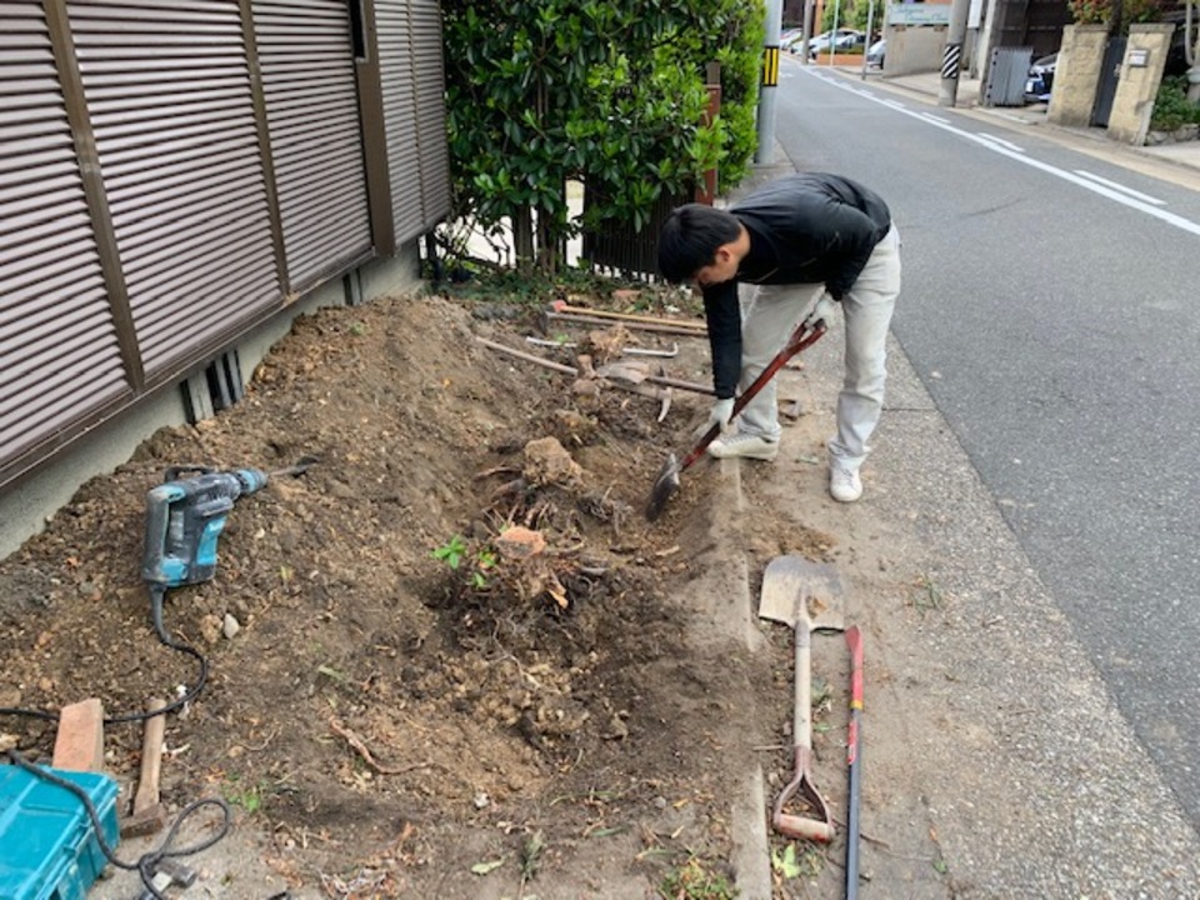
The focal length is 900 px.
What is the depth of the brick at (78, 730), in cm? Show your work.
Edges: (84, 699), (84, 771)
Real span: about 19.0 cm
Span in the image = 771 - 699 = 72 px
Depth = focal length * real span / span in the image = 900 * 19.0 / 72 = 237.5 cm
